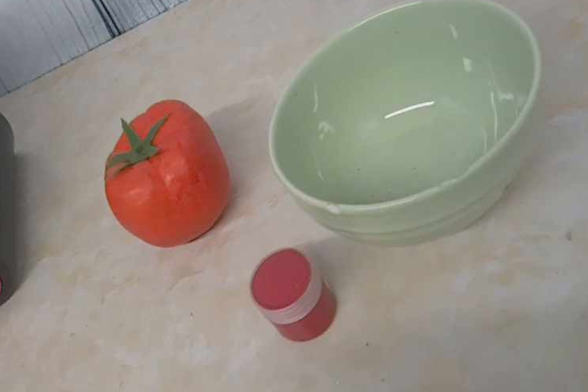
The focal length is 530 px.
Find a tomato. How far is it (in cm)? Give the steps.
Pixel: (163, 172)
Edges: (135, 118), (195, 238)
Size in the image = √((195 - 135)² + (238 - 118)²) = 134 px
Real size ≈ 7.5 cm
Depth = focal length · real size / size in the image = 530 · 7.5 / 134 = 29.7 cm
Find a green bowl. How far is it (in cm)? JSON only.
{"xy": [401, 120], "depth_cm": 27.6}
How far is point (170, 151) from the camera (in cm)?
29.4
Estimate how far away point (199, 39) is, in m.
0.453
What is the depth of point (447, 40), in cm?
24.8
